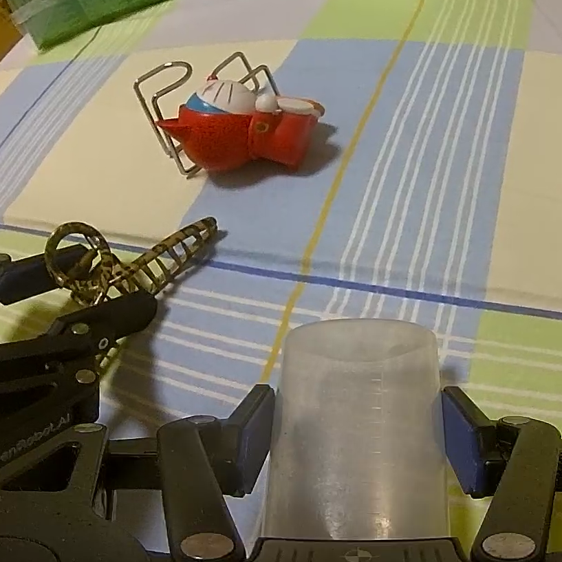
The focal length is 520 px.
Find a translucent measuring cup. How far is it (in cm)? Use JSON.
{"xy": [356, 452], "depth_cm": 11.5}
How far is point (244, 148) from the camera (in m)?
0.23
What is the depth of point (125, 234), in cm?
24.6
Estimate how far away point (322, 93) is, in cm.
28.0
